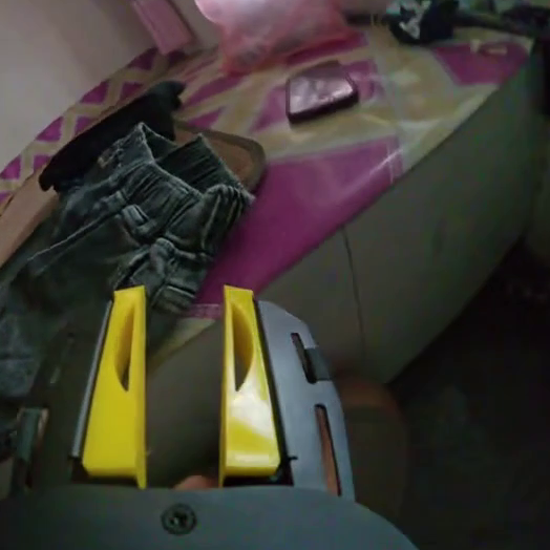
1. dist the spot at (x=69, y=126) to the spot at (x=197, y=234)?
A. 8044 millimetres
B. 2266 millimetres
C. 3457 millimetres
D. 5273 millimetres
B
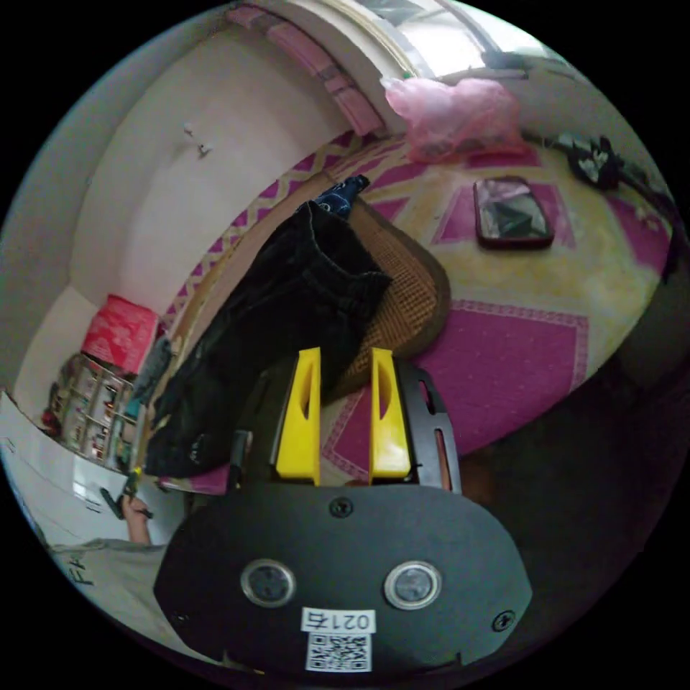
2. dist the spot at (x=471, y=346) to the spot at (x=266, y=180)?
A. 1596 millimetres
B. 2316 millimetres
B
